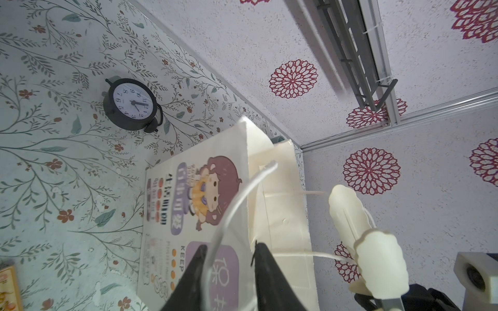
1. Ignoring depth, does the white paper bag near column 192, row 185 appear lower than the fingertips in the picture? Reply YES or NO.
NO.
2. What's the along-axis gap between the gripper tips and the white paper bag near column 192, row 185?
12.9 centimetres or so.
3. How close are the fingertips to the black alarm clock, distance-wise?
It's 34.5 centimetres.
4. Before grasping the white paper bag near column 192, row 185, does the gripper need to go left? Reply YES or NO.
YES
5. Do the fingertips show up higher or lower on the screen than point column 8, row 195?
In the frame, the fingertips appear lower than point column 8, row 195.
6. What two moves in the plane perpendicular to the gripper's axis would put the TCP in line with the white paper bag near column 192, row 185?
It's 5.3 centimetres left and 5.0 centimetres down in the gripper's frame.
